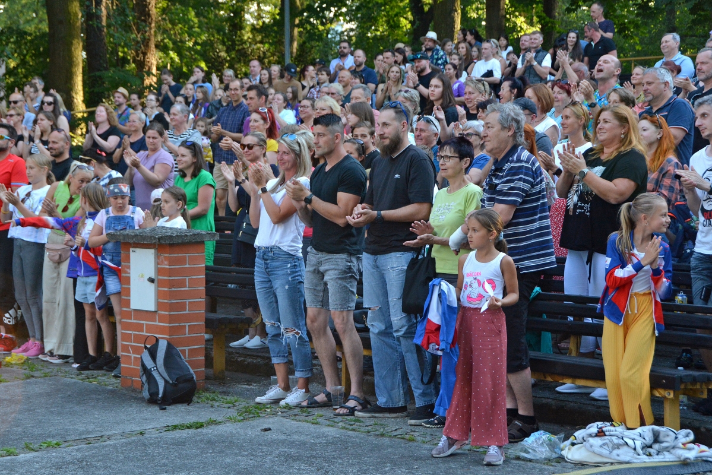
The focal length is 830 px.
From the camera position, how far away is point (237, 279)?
26.2 ft

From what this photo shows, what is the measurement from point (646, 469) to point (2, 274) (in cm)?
760

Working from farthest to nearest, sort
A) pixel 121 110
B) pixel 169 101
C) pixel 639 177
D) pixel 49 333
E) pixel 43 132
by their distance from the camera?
1. pixel 169 101
2. pixel 121 110
3. pixel 43 132
4. pixel 49 333
5. pixel 639 177

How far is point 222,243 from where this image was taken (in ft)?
31.7

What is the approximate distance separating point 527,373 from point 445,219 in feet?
3.79

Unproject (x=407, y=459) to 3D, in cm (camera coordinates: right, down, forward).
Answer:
(30, 130, 488)

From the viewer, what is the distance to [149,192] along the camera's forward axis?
9.38 m

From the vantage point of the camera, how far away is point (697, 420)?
17.9ft

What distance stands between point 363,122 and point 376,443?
10.3ft

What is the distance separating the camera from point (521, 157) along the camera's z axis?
548 centimetres

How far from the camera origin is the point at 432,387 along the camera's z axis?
5922 mm

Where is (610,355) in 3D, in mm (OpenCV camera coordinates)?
(1563, 723, 5121)

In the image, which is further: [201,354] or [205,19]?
[205,19]

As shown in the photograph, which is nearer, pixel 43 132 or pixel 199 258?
pixel 199 258

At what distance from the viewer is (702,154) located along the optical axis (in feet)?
20.5

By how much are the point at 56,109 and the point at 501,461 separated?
10.2 metres

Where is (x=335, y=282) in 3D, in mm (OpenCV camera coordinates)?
(-148, 329, 6121)

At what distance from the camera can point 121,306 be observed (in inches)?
295

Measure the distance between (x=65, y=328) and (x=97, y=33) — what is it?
14381 mm

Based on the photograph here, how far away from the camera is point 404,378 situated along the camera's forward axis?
6.10 meters

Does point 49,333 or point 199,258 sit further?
point 49,333

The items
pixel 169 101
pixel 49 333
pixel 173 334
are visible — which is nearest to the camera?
pixel 173 334

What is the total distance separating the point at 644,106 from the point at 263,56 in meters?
25.3
